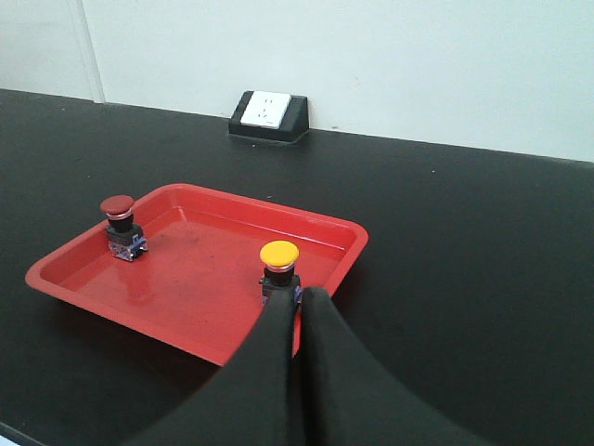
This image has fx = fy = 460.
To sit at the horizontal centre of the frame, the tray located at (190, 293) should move right.
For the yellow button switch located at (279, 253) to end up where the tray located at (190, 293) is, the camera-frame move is 10.3 cm left, 5.2 cm down and 6.7 cm forward.
